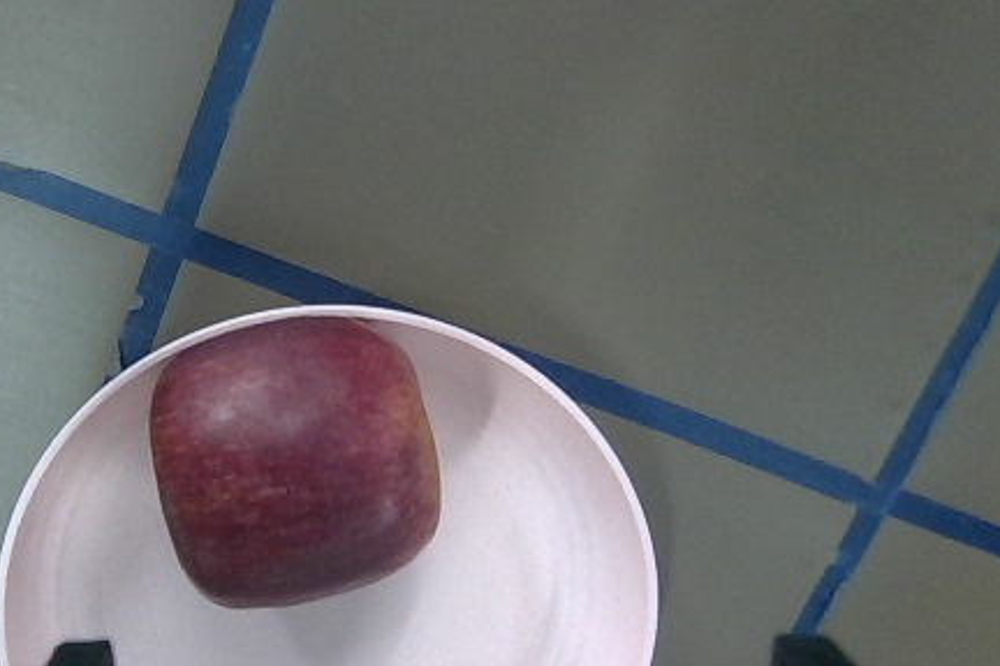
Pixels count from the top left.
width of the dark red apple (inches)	3
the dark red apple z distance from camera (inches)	10
